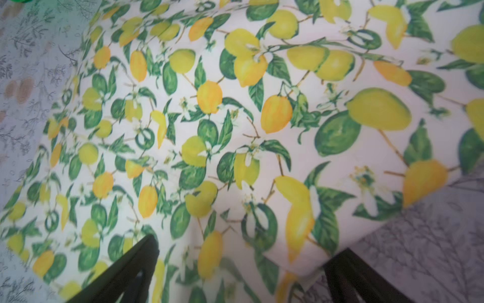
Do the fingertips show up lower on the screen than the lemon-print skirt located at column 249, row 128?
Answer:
yes
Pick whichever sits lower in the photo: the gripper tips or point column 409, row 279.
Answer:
point column 409, row 279
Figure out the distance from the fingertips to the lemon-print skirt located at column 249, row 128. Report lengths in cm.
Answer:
6.6
